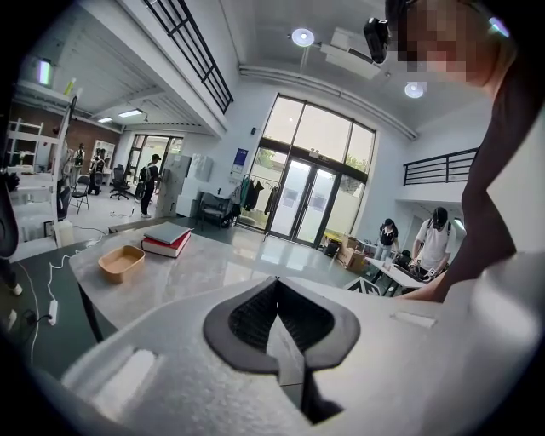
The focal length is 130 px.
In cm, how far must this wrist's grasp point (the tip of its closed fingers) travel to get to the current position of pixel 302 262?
274.0

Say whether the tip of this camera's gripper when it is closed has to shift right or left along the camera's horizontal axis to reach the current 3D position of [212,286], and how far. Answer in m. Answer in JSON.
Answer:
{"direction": "left", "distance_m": 0.234}

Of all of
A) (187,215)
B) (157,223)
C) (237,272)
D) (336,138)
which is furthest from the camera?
(336,138)

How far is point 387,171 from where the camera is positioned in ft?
10.307

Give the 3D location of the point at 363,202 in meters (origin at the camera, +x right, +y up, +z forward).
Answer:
(2.673, 0.380, 3.396)

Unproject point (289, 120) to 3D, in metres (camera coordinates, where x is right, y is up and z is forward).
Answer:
(0.487, 2.844, 3.353)

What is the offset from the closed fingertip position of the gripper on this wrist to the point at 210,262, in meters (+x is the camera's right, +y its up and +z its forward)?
(-0.303, -0.171, 0.439)

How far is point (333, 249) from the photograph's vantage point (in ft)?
11.471

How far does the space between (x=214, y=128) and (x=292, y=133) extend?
2159 mm

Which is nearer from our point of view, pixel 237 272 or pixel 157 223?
pixel 237 272

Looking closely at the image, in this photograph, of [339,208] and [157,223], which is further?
[339,208]

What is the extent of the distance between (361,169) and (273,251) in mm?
3575

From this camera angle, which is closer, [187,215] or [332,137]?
[187,215]

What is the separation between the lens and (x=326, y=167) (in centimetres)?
346.1

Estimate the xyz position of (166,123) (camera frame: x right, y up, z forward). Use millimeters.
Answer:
(-3551, 3023, 2982)

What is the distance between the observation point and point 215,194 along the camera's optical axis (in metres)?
3.316

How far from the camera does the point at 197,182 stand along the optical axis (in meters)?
2.890

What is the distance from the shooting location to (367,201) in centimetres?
323.4

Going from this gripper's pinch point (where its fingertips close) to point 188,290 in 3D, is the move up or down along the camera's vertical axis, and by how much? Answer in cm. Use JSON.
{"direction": "down", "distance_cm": 20.2}

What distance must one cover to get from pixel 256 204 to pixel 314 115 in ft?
10.940

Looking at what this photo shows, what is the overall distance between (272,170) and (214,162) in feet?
5.399

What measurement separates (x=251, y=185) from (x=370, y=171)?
357.0 cm

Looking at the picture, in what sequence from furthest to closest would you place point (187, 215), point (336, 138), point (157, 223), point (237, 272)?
point (336, 138) → point (187, 215) → point (157, 223) → point (237, 272)

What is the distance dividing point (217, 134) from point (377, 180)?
474.5 cm

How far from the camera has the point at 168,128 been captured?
9.931 ft

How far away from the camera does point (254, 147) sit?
10.582ft

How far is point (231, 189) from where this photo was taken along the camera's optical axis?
3.325 metres
